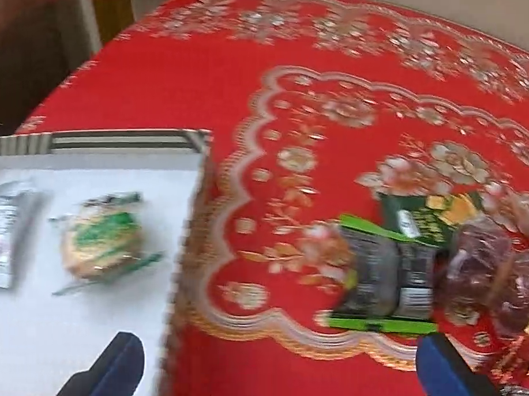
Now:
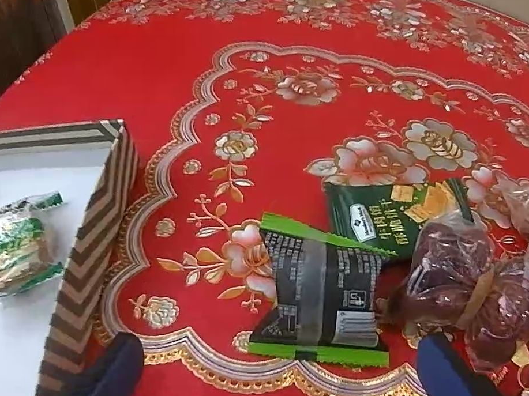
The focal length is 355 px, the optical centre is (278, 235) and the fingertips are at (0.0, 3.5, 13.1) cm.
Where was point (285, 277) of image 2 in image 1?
[365, 263]
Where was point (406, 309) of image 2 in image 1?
[447, 290]
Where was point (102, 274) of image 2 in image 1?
[191, 265]
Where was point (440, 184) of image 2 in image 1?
[463, 195]
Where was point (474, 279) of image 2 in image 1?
[496, 266]
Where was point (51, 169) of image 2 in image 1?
[127, 169]
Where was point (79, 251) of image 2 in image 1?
[187, 241]
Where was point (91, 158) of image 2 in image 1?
[175, 162]
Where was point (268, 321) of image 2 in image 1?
[344, 301]
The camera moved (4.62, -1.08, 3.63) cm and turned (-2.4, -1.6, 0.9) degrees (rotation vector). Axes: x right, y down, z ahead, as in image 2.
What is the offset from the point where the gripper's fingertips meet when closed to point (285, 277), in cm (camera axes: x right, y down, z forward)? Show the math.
Same point in image 1: (365, 263)
Lens distortion: small
With the camera's turn undone = (365, 263) rotated by (2.4, 1.6, -0.9) degrees = (376, 247)
Disparity in x = 376 - 285 = 91 px
Pixels from centre = 376 - 278 = 98 px
Depth = (focal length * move right - pixels from centre * move ahead) / disparity = (355 * 4.62 - 98 * 3.63) / 91 = (1640.1 - 355.74) / 91 = 1284.36 / 91 = 14.1 cm
Right of the camera = (x - centre x) * depth / focal length = (285 - 278) * 14.1 / 355 = 0.3 cm
Down from the camera = (y - centre y) * depth / focal length = (277 - 235) * 14.1 / 355 = 1.7 cm
From the fingertips = (right, down, depth) - fingertips = (0.3, 1.7, 14.1) - (0.0, 3.5, 13.1) = (0.3, -1.8, 1.0) cm
Between the fingers? maybe
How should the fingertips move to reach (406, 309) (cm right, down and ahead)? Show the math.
Same point in image 1: (447, 290)
Lens distortion: too large to triangulate
Depth ≈ 14.6 cm
Right of the camera ≈ 5.6 cm
Down from the camera ≈ 3.2 cm
From the fingertips = (right, down, depth) - fingertips = (5.6, 3.2, 14.6) - (0.0, 3.5, 13.1) = (5.6, -0.3, 1.5) cm
Between the fingers? no
